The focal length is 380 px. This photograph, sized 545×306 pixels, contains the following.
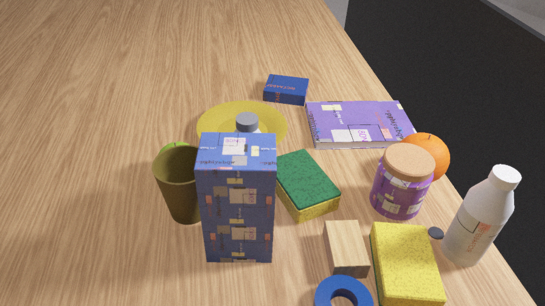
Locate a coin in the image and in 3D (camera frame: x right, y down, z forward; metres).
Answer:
(436, 232), at (0.235, 0.115, 0.547)

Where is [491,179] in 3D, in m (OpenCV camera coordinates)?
(0.249, 0.030, 0.434)

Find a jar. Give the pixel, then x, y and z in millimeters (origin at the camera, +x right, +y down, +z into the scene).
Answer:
(401, 181), at (174, 38, 515)

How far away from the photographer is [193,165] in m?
0.550

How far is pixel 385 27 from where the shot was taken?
1494mm

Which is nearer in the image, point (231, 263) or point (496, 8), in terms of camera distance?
point (231, 263)

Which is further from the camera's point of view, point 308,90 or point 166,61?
point 166,61

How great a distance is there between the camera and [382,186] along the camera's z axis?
53.8cm

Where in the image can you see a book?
(357, 124)

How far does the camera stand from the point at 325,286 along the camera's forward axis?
460 mm

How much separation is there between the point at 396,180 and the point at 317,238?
5.33 inches

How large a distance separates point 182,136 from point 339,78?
0.395m

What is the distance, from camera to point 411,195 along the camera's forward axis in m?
0.522

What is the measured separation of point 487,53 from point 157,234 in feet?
2.909

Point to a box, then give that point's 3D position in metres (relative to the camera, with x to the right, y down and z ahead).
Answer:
[286, 90], at (0.028, -0.129, 0.783)

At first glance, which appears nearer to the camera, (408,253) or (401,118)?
(408,253)

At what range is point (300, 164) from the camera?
0.596 metres

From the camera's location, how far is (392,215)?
1.816ft

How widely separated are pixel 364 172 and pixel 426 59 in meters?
0.751

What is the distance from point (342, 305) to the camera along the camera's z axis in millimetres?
462

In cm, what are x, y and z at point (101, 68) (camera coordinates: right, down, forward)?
(-39.2, -19.5, 87.8)
